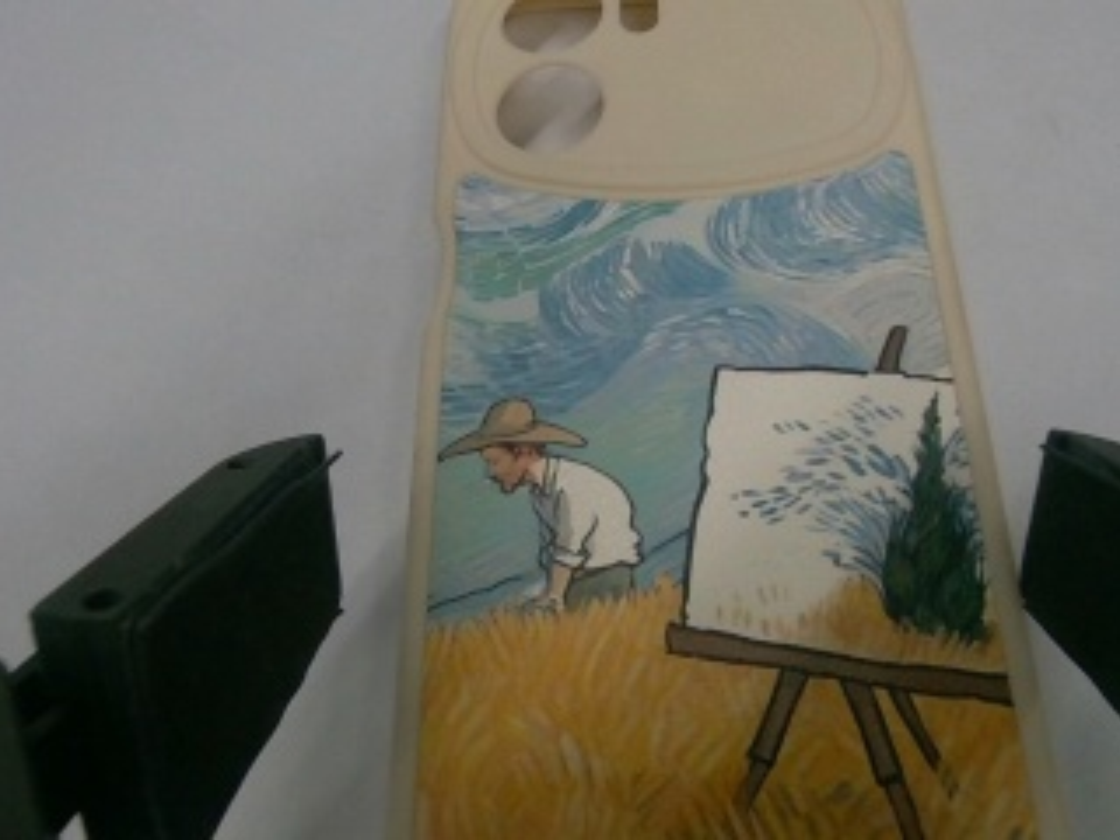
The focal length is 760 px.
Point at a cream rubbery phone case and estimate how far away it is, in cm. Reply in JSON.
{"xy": [715, 659], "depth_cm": 9.4}
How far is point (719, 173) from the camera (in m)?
0.122
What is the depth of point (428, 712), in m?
0.095
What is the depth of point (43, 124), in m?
0.150
